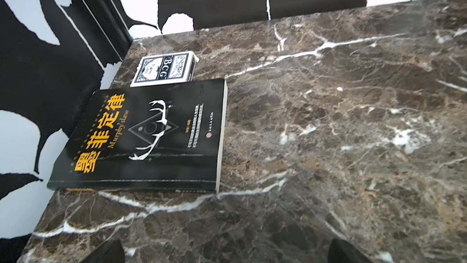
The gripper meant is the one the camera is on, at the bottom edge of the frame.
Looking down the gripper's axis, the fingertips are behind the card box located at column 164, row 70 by 0.269 metres.
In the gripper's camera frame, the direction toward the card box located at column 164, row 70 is up.
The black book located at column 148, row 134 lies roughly 0.199 metres from the fingertips.
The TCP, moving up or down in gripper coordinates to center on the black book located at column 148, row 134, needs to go 0.039 metres down.
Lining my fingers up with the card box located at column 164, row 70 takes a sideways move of 0.093 metres left.
